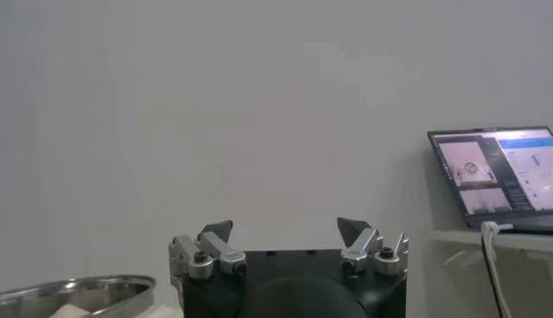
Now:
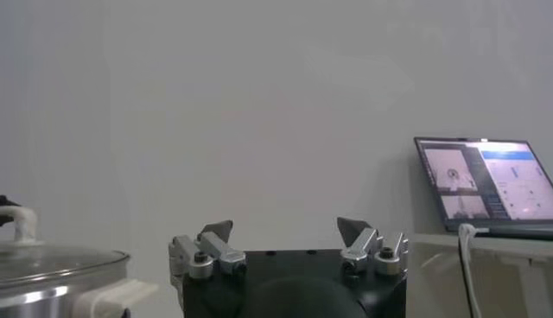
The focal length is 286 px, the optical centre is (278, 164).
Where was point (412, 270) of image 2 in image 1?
[433, 269]
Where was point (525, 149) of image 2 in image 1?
[546, 135]
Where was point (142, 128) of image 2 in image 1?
[154, 145]
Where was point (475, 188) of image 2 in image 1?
[495, 180]
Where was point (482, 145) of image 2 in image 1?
[500, 134]
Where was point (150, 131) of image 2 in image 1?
[162, 148]
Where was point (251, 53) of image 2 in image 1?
[256, 60]
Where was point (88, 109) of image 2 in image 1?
[101, 131]
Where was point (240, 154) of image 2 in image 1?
[252, 163]
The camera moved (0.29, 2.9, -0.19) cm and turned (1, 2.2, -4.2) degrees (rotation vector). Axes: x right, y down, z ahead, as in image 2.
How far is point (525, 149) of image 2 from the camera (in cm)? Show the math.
Same point in image 1: (546, 135)
Lens distortion: small
Without the rotation = (546, 135) rotated by (-1, -2.2, 4.2) degrees = (527, 160)
Parallax in y = 160 − 149 = 11 px
Pixels from centre = 160 − 164 = -4 px
Depth = (focal length × move down − pixels from centre × move ahead) / parallax = (286 × 2.9 − (-4) × (-0.19)) / 11 = (829.4 − 0.76) / 11 = 828.64 / 11 = 75.3 cm
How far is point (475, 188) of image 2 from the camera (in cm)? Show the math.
Same point in image 1: (495, 180)
Lens distortion: small
Without the rotation = (495, 180) rotated by (-1, -2.2, 4.2) degrees = (477, 200)
Parallax in y = 200 − 188 = 12 px
Pixels from centre = 200 − 164 = 36 px
Depth = (focal length × move down − pixels from centre × move ahead) / parallax = (286 × 2.9 − 36 × (-0.19)) / 12 = (829.4 − (-6.84)) / 12 = 836.24 / 12 = 69.7 cm
